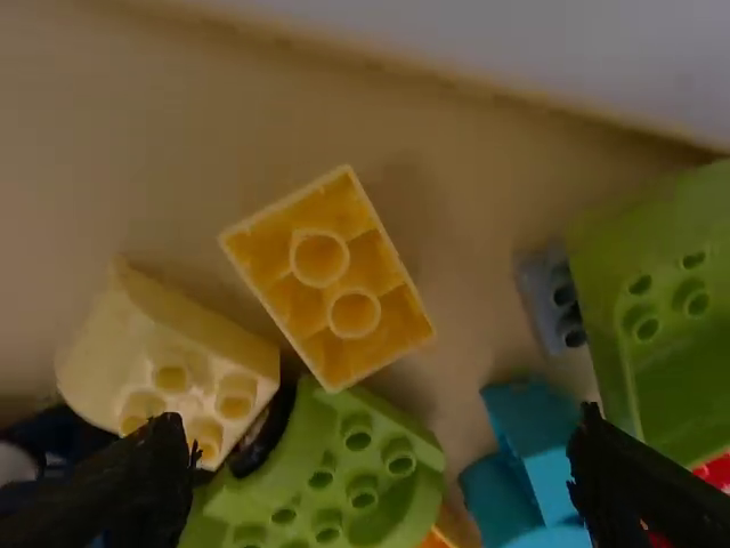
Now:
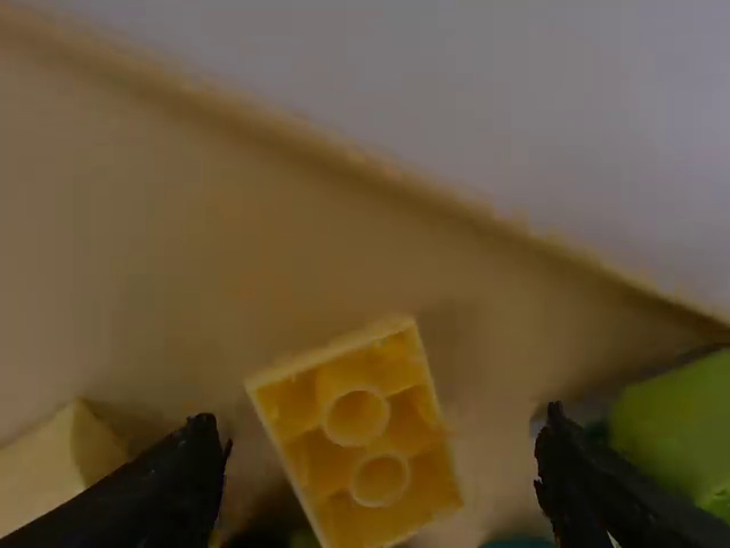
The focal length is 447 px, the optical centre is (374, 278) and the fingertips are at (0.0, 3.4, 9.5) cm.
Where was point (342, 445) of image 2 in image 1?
[312, 286]
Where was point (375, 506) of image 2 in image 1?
[352, 337]
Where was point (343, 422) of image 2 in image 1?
[312, 266]
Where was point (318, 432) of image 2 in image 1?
[292, 276]
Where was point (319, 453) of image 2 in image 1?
[299, 295]
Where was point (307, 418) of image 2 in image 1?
[280, 265]
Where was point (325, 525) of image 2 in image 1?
[314, 357]
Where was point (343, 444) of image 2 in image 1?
[312, 284]
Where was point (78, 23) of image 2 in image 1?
out of view
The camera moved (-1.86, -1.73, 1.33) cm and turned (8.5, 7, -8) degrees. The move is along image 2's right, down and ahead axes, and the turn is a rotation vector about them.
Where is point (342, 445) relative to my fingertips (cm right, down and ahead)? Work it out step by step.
In image 1: (312, 286)
Lens distortion: small
With the camera's turn undone = (312, 286) rotated by (-8.5, -7, 8) degrees = (249, 341)
Disparity in y = 341 - 445 = -104 px
Pixels from centre = 341 - 278 = 63 px
Depth = (focal length * move down - pixels from centre * move ahead) / disparity = (447 * (-1.73) - 63 * 1.33) / (-104) = (-773.31 - 83.79) / (-104) = -857.1 / (-104) = 8.2 cm
Right of the camera = (x - centre x) * depth / focal length = (342 - 374) * 8.2 / 447 = -0.6 cm
Down from the camera = (y - centre y) * depth / focal length = (445 - 278) * 8.2 / 447 = 3.1 cm
From the fingertips = (right, down, depth) - fingertips = (-0.6, 3.1, 8.2) - (0.0, 3.4, 9.5) = (-0.6, -0.3, -1.3) cm
If I closed now, would that point be between the fingertips? yes
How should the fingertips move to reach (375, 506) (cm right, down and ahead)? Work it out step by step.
In image 1: (352, 337)
Lens distortion: small
With the camera's turn undone = (352, 337) rotated by (-8.5, -7, 8) degrees = (282, 400)
Disparity in y = 400 - 506 = -106 px
Pixels from centre = 400 - 278 = 122 px
Depth = (focal length * move down - pixels from centre * move ahead) / disparity = (447 * (-1.73) - 122 * 1.33) / (-106) = (-773.31 - 162.26) / (-106) = -935.57 / (-106) = 8.8 cm
Right of the camera = (x - centre x) * depth / focal length = (375 - 374) * 8.8 / 447 = 0.0 cm
Down from the camera = (y - centre y) * depth / focal length = (506 - 278) * 8.8 / 447 = 4.5 cm
From the fingertips = (right, down, depth) - fingertips = (0.0, 4.5, 8.8) - (0.0, 3.4, 9.5) = (0.0, 1.1, -0.7) cm
If I closed now, would that point be between the fingertips? yes
